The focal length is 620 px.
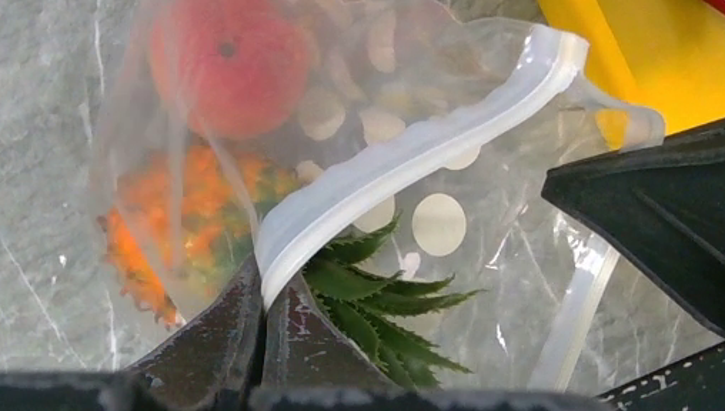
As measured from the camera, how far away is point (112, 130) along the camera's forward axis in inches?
14.07

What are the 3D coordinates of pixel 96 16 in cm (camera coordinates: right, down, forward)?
(-16.0, -11.4, 35.3)

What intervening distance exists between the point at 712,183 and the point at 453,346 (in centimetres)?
22.9

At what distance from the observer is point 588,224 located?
0.789 ft

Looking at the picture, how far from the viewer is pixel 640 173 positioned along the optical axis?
21.8 centimetres

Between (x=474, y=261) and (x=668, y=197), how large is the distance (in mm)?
195

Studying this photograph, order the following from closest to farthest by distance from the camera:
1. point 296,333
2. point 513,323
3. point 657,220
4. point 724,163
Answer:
point 296,333 → point 724,163 → point 657,220 → point 513,323

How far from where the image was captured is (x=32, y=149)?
13.79 inches

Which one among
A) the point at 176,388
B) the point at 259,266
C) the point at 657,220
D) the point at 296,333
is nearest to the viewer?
the point at 176,388

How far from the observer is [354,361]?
0.277 ft

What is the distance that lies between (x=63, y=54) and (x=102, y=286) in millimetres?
141

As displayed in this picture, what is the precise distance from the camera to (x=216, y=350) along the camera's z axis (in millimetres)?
87

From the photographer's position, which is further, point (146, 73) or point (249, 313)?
point (146, 73)

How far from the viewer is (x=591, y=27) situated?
342mm

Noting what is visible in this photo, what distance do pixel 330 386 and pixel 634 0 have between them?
41.0 centimetres

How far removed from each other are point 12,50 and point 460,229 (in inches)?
11.62

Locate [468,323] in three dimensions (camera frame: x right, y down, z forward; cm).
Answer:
(6.7, 7.5, 40.3)

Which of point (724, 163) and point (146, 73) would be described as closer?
point (724, 163)

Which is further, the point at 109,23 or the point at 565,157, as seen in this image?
the point at 565,157

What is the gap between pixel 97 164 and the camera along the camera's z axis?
0.36 m

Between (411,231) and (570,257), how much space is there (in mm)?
105

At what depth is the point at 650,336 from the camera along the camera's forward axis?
0.42 m

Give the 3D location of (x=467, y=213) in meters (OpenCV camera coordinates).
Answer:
(0.065, 0.005, 0.399)
